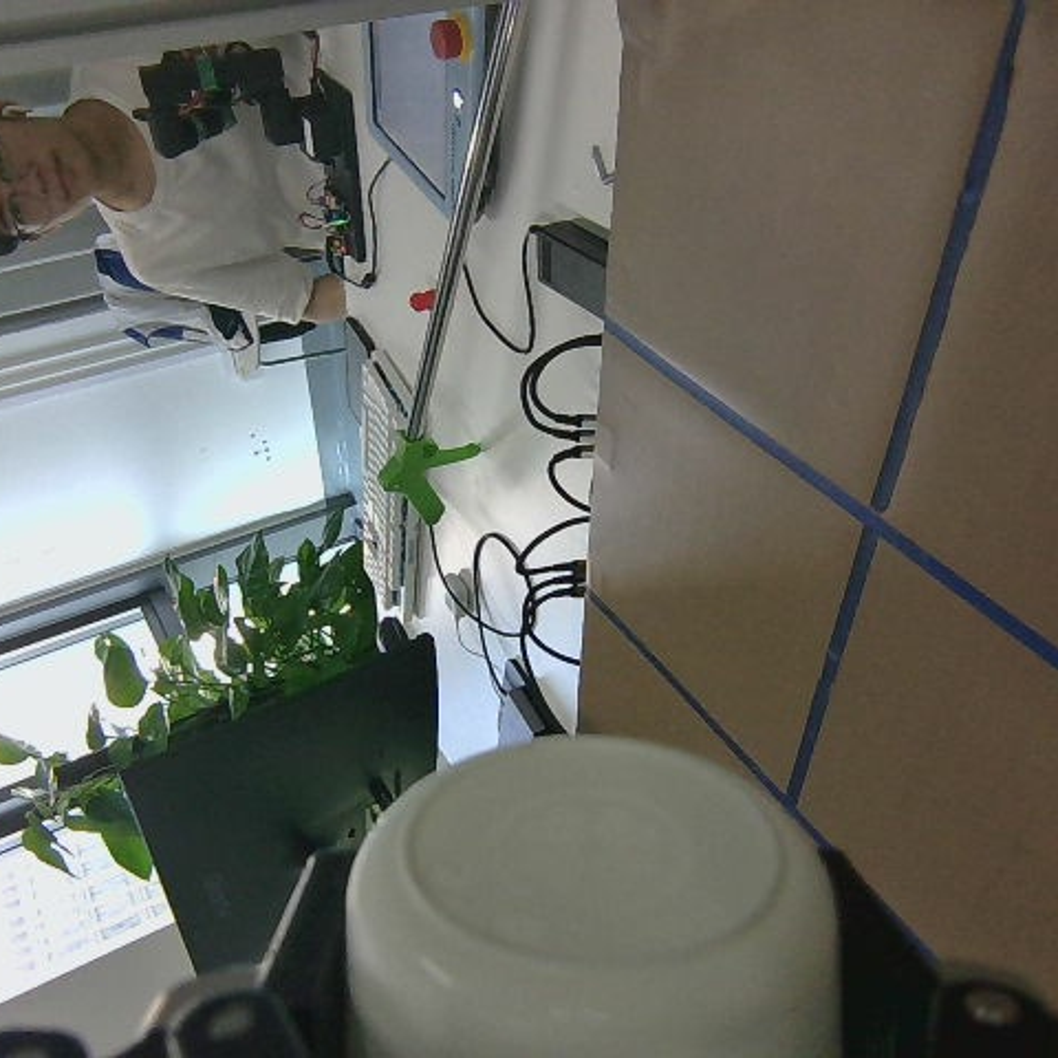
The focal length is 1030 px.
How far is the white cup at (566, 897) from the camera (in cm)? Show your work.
True span ≈ 6.3 cm
Edge pixels: (349, 897), (832, 897)
Span in the image = 832 - 349 = 483 px
Depth = focal length · true span / span in the image = 1030 · 6.3 / 483 = 13.4 cm
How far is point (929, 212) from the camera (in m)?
0.43
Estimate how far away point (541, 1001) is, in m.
0.12
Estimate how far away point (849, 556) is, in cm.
54.0
